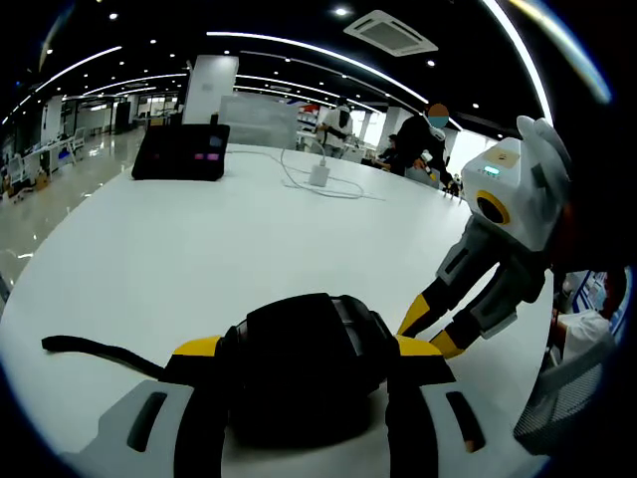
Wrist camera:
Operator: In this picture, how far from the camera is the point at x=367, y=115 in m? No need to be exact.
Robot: ~5.2 m
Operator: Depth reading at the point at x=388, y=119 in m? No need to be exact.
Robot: ~5.1 m
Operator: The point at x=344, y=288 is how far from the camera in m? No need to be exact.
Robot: ~0.2 m
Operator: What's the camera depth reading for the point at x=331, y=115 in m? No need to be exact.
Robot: ~2.4 m
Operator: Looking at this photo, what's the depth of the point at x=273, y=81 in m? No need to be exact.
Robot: ~4.6 m
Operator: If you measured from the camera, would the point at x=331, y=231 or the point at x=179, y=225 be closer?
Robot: the point at x=179, y=225
